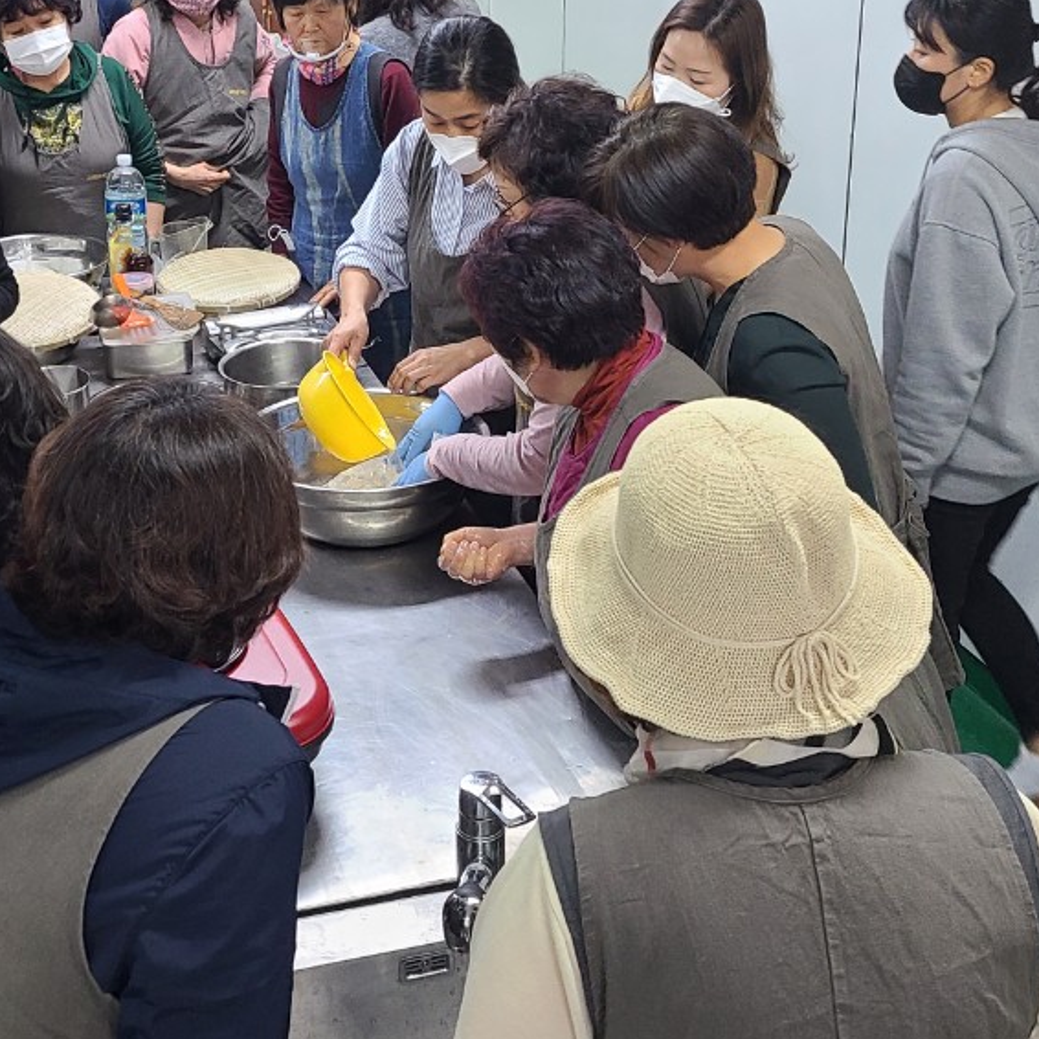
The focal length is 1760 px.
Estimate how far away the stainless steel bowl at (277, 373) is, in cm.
311.7
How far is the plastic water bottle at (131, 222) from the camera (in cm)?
381.6
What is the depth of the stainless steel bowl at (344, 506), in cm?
273.3
